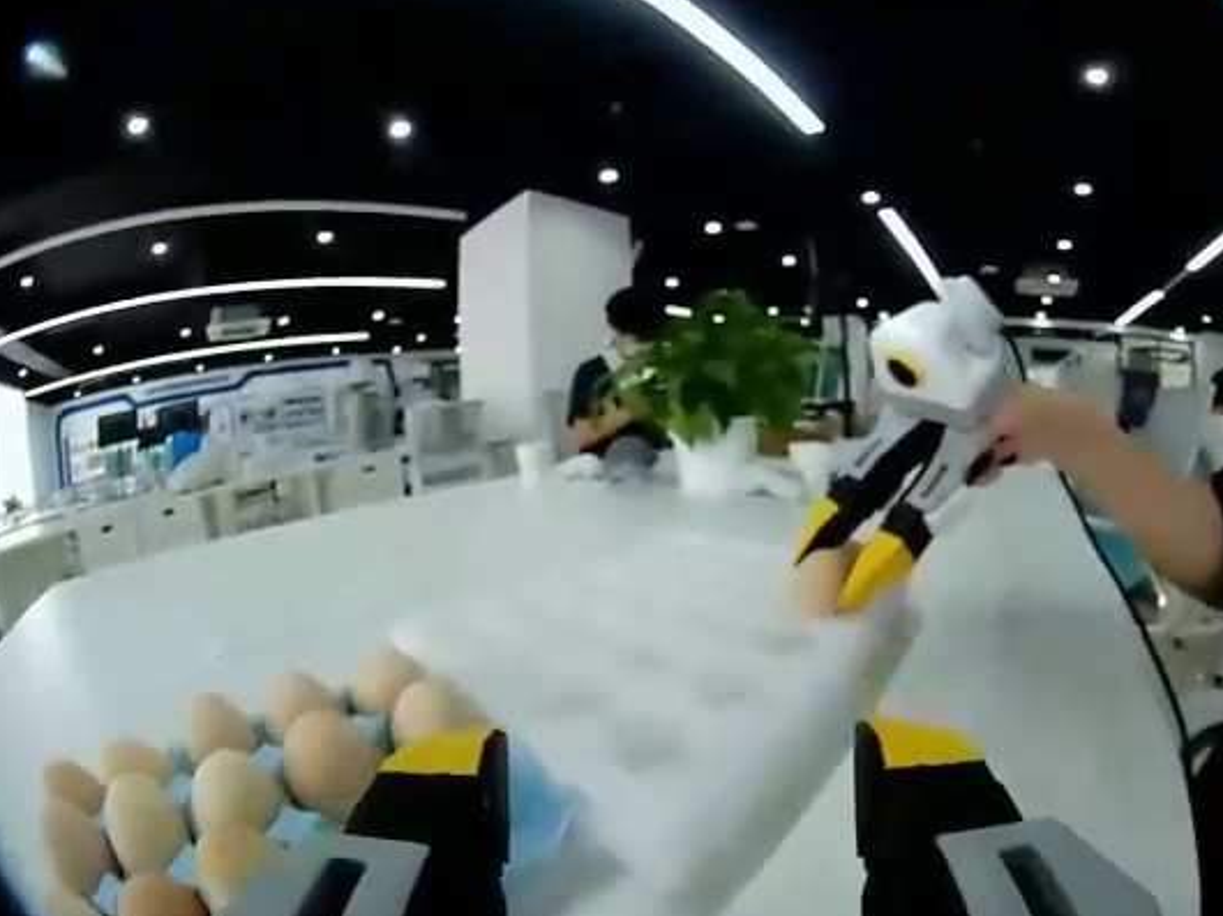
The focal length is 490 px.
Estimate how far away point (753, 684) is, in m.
0.22
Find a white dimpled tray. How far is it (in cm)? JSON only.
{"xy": [661, 674], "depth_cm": 22.9}
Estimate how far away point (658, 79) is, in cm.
216.9
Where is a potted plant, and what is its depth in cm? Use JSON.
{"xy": [728, 374], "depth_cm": 69.2}
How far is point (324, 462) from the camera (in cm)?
230.9
